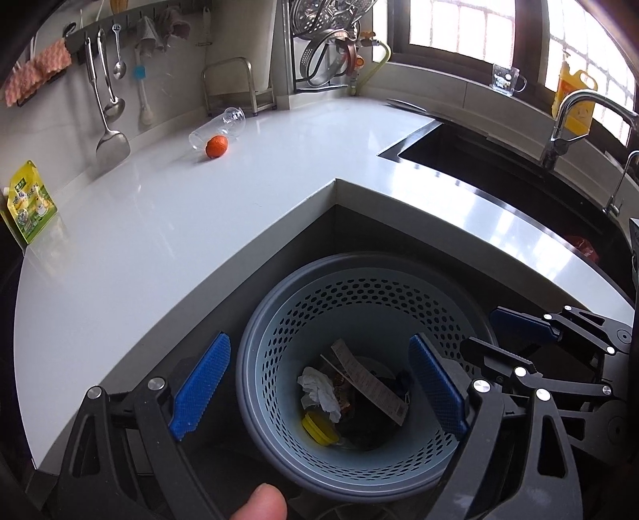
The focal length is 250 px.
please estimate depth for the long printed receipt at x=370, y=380 377 millimeters
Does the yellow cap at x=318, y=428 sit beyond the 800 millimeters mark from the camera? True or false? false
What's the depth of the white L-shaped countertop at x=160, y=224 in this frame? 233 millimeters
